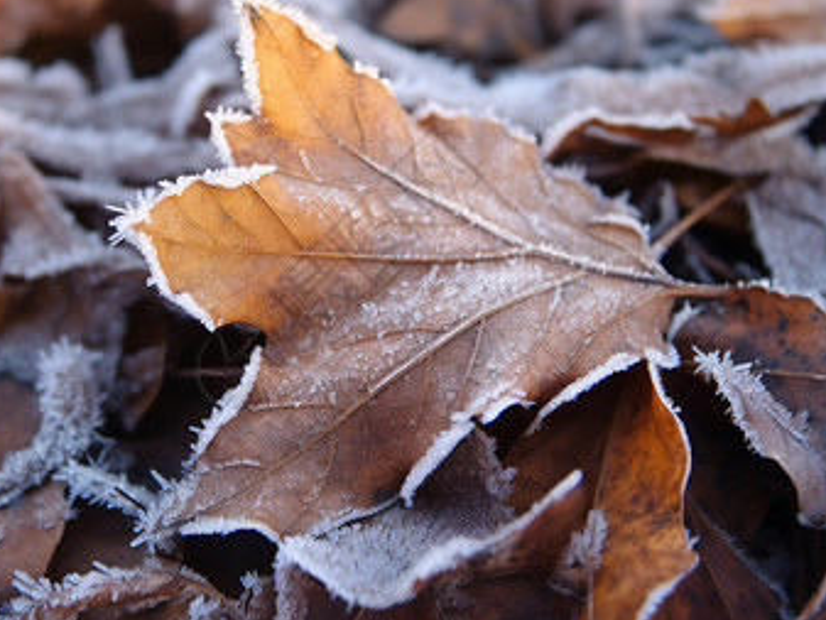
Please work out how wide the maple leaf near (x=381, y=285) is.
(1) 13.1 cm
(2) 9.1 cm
(2) 9.1 cm
